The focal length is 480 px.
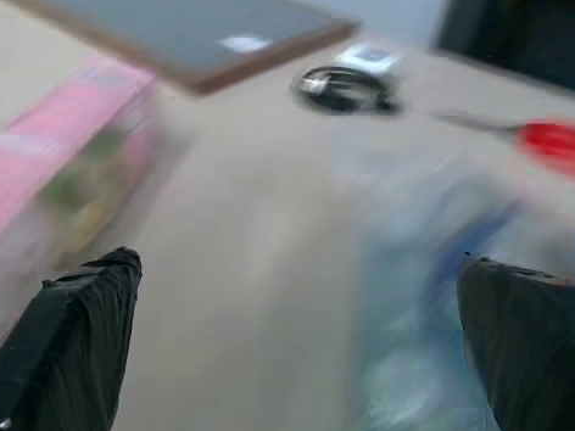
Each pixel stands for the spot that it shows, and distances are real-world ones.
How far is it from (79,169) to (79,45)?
286mm

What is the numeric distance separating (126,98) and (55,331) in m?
0.253

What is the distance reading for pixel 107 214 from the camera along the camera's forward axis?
26.9 centimetres

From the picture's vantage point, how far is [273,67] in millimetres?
485

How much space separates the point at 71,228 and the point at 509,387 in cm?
21.4

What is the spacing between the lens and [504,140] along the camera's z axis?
429 millimetres

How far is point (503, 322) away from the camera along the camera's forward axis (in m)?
0.086

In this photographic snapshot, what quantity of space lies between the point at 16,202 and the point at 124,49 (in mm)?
285

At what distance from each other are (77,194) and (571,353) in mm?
227

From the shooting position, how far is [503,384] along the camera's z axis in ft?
0.277

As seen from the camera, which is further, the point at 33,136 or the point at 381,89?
the point at 381,89

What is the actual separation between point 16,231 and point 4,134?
0.243 ft

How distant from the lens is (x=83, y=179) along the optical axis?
0.797ft

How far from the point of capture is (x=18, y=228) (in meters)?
0.197

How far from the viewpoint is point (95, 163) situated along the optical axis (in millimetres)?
254

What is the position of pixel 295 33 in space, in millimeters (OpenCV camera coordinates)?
(8, -198, 531)

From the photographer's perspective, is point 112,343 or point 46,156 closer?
point 112,343

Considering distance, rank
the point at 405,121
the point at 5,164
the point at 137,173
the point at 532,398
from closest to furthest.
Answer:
1. the point at 532,398
2. the point at 5,164
3. the point at 137,173
4. the point at 405,121

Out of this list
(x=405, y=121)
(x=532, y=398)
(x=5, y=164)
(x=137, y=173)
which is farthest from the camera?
(x=405, y=121)

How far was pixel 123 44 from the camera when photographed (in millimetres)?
445

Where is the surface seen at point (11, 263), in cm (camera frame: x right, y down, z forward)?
(-11.7, 2.0, 19.4)

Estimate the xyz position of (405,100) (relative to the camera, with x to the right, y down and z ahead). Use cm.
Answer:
(11.1, -10.9, 46.9)

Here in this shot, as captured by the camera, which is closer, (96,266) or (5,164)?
(96,266)
